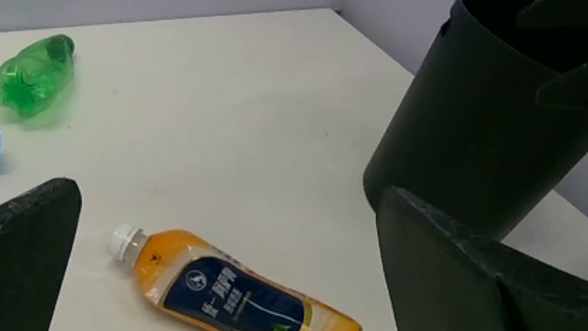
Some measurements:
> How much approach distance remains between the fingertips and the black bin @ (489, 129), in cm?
approximately 25.4 centimetres
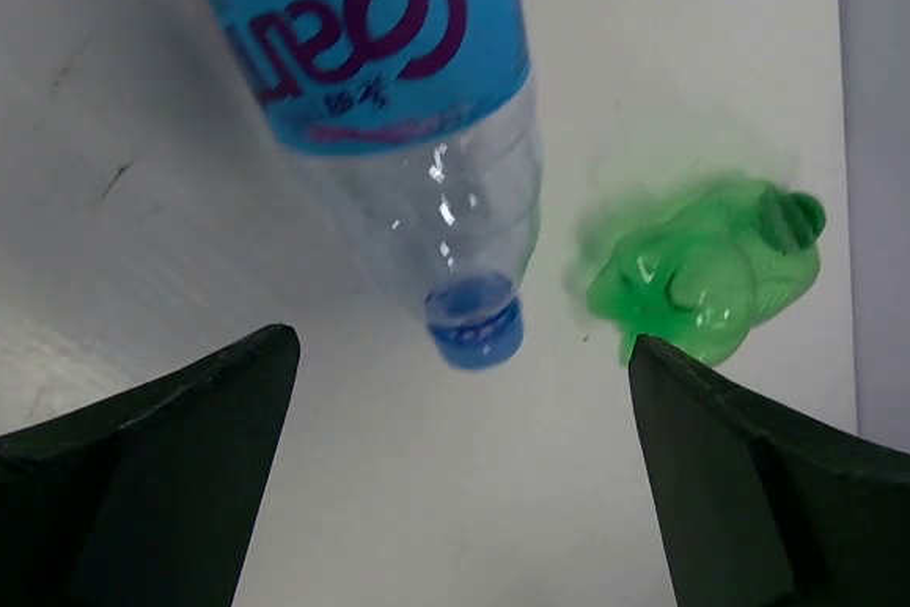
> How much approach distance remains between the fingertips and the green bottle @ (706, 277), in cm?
approximately 5.9 centimetres
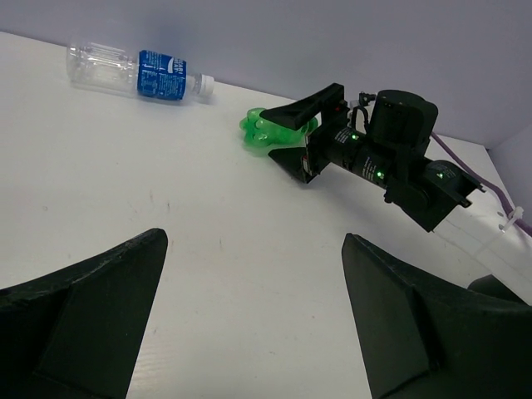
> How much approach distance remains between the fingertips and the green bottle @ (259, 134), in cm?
approximately 33.5 centimetres
